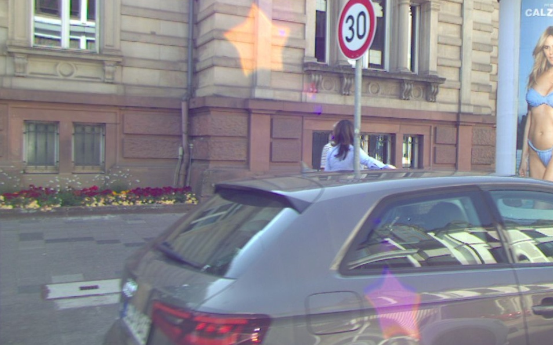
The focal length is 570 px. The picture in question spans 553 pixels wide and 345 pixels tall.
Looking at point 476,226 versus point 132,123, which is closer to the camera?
point 476,226

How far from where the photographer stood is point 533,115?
8760 mm

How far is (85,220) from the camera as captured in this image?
9.60m

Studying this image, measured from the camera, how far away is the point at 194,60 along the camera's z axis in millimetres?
12128

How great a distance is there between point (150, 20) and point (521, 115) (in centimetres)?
760

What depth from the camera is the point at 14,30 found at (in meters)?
11.1

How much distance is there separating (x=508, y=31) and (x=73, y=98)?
26.4 feet

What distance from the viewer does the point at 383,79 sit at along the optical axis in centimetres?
1272

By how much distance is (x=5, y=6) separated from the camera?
1102 cm

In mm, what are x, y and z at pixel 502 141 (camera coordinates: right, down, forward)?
(3735, -486, 9066)

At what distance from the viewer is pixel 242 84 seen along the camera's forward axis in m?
11.5

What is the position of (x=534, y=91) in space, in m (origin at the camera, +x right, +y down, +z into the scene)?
(4.15, -1.25, 8.74)

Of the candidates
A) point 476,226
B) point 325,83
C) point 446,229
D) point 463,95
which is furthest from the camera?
point 463,95

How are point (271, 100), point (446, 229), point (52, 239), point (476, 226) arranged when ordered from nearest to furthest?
point (476, 226), point (446, 229), point (52, 239), point (271, 100)

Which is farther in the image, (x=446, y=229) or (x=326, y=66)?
(x=326, y=66)

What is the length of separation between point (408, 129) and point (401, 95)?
835 mm

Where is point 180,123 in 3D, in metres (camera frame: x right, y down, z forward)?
(-1.94, -0.96, 12.09)

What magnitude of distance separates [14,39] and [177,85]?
3.04 m

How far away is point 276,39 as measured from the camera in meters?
11.6

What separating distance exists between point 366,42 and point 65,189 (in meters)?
7.15

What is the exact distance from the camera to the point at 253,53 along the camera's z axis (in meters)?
11.4

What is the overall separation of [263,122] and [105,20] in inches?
143

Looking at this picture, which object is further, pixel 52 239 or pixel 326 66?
pixel 326 66
